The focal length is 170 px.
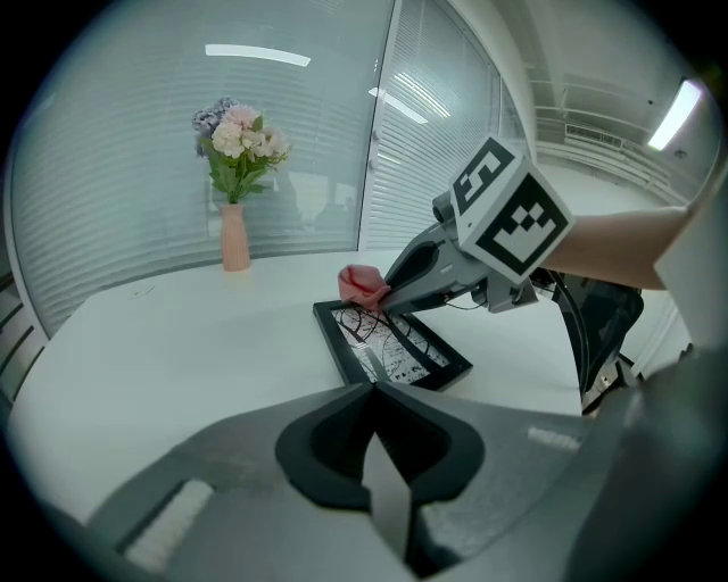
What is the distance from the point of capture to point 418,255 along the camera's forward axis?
0.190 meters

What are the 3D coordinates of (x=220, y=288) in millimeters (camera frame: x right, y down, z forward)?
(-236, -8, 227)

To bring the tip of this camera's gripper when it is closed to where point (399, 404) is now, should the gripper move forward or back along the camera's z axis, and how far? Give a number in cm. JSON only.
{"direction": "back", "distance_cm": 3.4}

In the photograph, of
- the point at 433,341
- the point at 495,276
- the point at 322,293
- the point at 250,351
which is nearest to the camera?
the point at 495,276

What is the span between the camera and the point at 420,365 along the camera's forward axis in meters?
0.145

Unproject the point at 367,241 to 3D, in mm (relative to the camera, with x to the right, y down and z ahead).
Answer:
(3, -179, 578)

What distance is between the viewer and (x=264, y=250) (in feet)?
1.297

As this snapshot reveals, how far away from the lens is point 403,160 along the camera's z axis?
509 millimetres

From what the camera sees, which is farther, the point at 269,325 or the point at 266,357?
the point at 269,325

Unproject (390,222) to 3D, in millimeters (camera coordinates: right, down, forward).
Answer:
(86, -260, 598)

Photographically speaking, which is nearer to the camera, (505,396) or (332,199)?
(505,396)

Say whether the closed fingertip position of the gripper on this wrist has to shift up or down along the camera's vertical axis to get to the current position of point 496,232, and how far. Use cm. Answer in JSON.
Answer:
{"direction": "up", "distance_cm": 8.6}

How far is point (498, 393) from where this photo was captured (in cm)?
12.8

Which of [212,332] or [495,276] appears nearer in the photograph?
[495,276]

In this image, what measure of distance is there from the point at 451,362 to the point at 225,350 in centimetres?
21.4

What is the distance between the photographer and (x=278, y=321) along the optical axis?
0.183 metres

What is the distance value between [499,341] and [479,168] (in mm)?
224

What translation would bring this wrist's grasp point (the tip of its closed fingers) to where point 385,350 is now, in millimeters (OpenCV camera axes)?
(9, 2, 48)

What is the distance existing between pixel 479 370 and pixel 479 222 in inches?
6.14

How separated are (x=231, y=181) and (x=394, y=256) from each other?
1.557 feet

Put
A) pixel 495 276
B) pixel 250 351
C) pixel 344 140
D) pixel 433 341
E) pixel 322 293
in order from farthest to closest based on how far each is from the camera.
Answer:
pixel 344 140 > pixel 322 293 > pixel 433 341 > pixel 250 351 > pixel 495 276

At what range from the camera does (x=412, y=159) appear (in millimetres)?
526

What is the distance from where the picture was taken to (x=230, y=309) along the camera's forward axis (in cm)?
18.4

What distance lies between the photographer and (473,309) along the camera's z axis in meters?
0.283

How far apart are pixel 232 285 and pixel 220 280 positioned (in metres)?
0.044

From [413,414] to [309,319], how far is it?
0.519 feet

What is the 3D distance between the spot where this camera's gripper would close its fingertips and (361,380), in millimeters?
30
